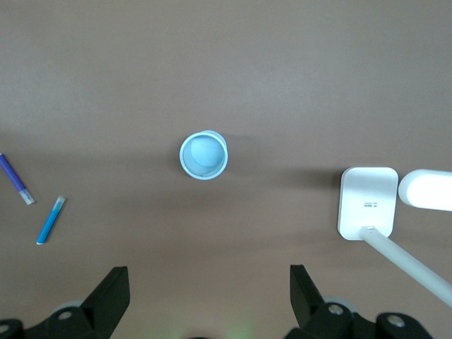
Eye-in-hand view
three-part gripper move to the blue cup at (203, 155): 38 millimeters left, 43 millimeters up, 437 millimeters forward
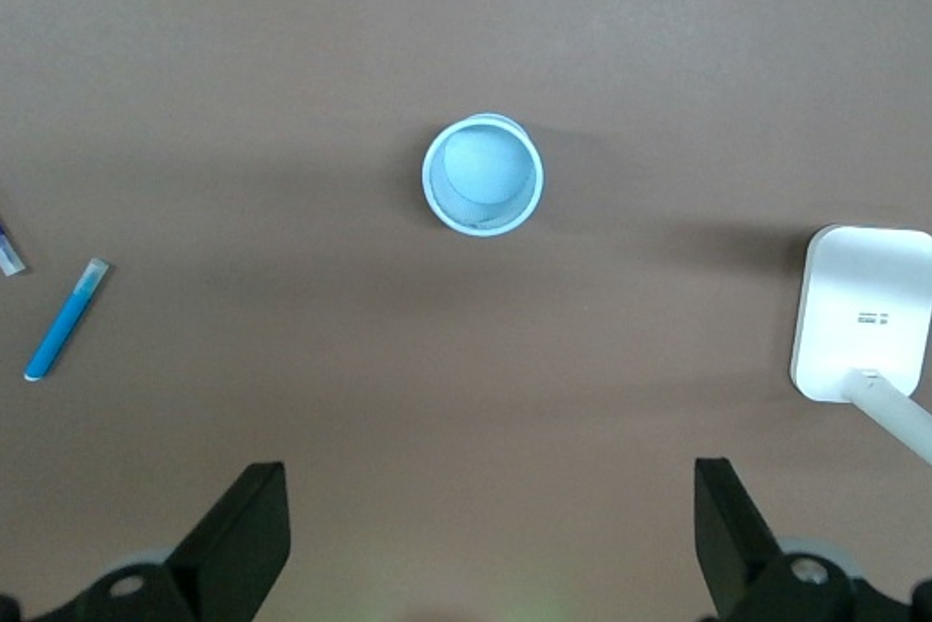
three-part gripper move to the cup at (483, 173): 31 millimeters left, 49 millimeters up, 443 millimeters forward
